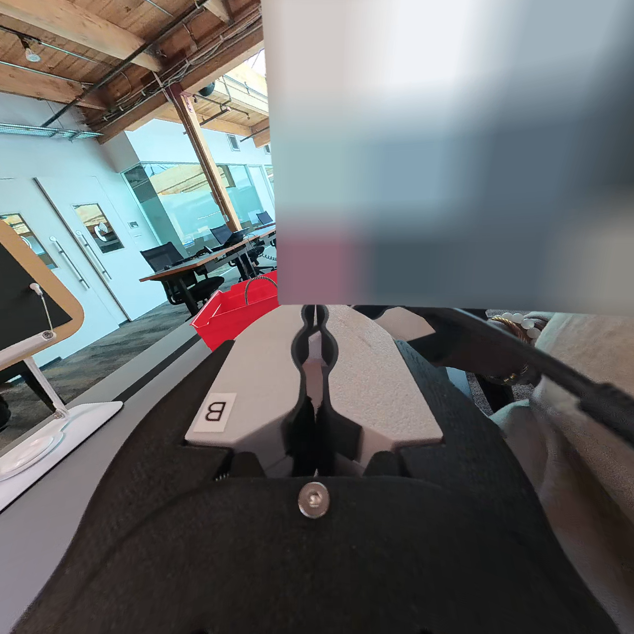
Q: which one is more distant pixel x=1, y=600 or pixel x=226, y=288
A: pixel x=226, y=288
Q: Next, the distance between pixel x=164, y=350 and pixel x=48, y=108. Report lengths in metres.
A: 5.89
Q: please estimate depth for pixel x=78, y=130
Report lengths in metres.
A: 4.04
